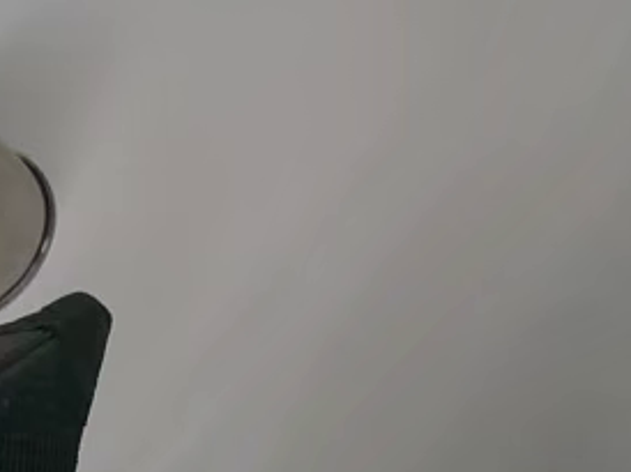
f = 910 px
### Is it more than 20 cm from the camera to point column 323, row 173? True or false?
true

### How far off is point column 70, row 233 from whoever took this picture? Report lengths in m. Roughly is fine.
roughly 0.25 m

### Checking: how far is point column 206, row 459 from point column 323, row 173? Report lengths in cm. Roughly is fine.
roughly 8 cm

